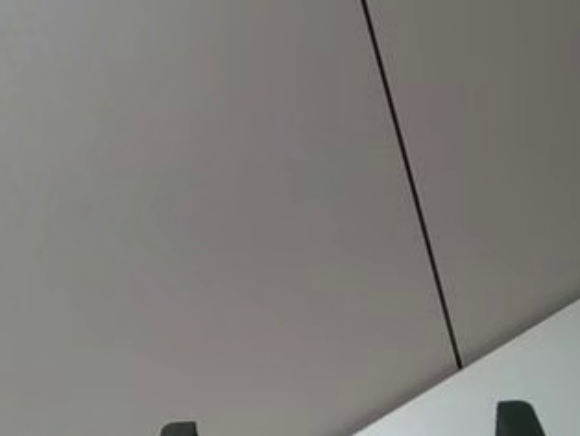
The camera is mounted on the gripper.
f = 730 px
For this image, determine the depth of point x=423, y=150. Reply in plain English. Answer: Looks like 566 mm.
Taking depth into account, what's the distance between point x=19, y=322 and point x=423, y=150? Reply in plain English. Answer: Around 316 mm.
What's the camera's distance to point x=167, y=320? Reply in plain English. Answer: 501 mm, roughly.
